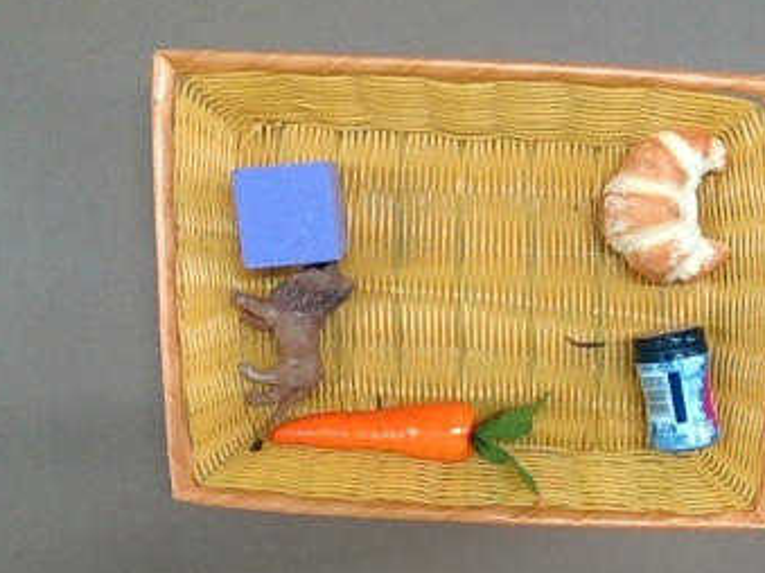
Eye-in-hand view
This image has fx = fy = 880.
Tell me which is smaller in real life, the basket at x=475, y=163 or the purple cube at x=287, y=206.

the purple cube

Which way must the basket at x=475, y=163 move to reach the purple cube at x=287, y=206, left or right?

left

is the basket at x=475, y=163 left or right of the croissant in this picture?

left

